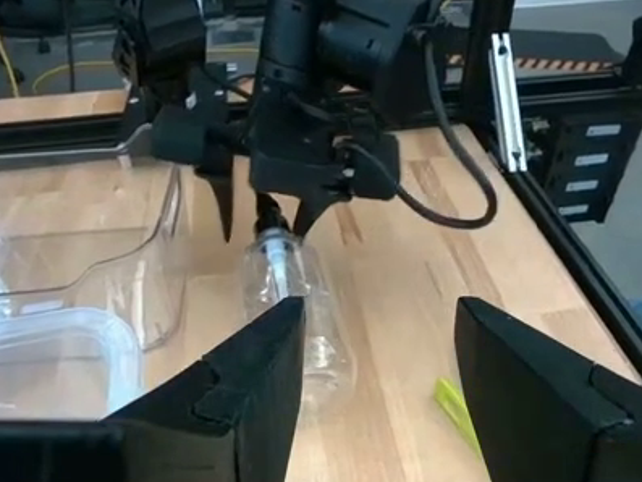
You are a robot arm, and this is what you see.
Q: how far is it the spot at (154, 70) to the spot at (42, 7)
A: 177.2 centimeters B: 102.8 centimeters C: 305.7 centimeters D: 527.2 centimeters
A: C
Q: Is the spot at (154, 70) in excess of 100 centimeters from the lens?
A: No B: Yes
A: A
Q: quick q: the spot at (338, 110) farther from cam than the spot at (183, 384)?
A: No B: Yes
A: B
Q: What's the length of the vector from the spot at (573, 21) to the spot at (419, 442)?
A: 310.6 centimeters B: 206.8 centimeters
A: A
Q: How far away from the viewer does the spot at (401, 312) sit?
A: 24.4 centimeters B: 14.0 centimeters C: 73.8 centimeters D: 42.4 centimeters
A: D
